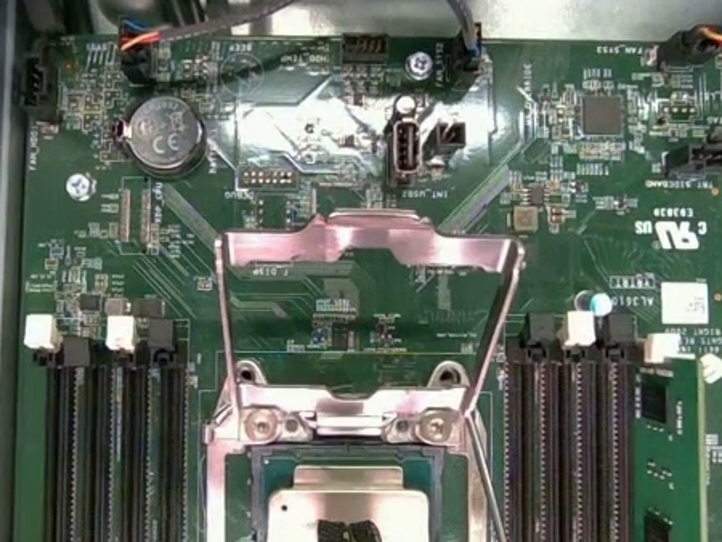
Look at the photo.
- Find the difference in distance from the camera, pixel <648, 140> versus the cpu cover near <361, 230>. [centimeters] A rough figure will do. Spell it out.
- Seven centimetres
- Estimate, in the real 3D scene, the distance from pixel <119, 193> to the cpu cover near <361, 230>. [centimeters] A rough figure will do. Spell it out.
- Nine centimetres
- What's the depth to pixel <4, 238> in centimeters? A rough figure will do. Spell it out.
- Sixteen centimetres
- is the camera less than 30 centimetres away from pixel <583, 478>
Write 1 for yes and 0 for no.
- 1
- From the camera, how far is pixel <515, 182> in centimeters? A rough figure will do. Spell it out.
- Eighteen centimetres
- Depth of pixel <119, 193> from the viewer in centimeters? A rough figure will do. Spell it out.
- Seventeen centimetres
